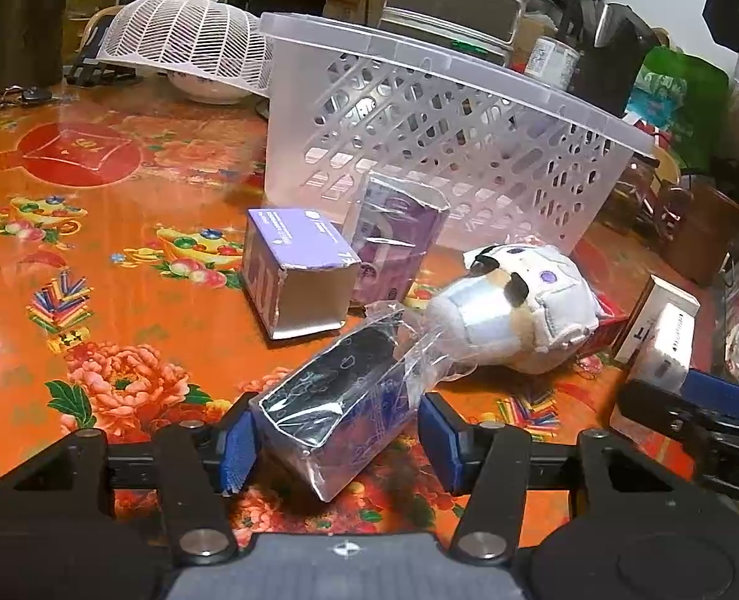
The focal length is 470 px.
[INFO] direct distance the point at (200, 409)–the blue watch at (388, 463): can't see any blue watch
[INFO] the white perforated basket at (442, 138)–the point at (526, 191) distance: 7 centimetres
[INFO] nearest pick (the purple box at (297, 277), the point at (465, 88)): the purple box at (297, 277)
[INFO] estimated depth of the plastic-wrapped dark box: 13 centimetres
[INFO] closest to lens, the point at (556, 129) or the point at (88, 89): the point at (556, 129)
